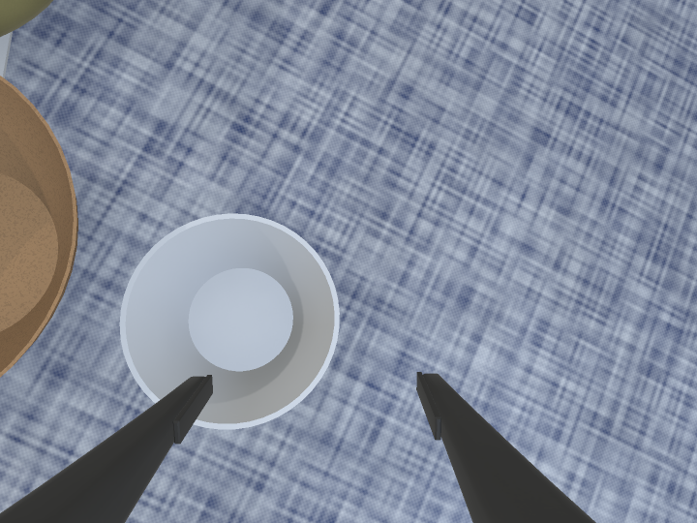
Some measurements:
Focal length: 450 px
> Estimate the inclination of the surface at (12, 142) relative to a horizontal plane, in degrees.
59
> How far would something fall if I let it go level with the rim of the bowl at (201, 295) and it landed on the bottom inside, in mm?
35
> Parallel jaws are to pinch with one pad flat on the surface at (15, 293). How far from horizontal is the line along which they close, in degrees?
90
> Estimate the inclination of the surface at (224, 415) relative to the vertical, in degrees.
25
